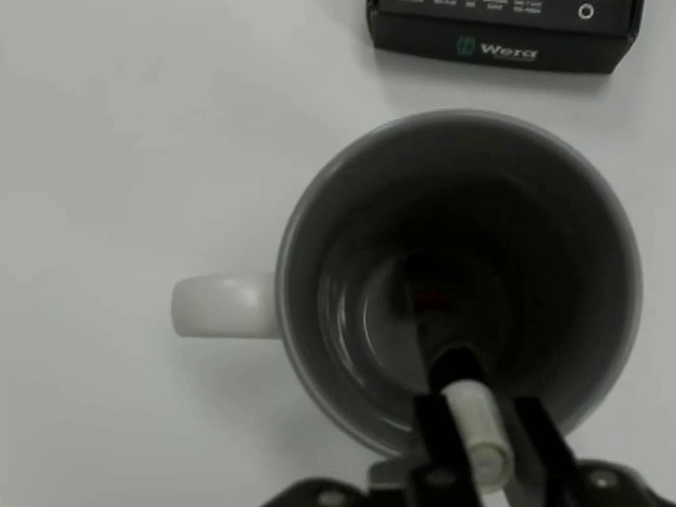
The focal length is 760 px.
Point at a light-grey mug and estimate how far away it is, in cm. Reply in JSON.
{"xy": [458, 183], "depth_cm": 19.9}
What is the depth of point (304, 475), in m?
0.312
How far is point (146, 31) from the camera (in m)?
0.313
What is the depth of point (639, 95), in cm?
29.9
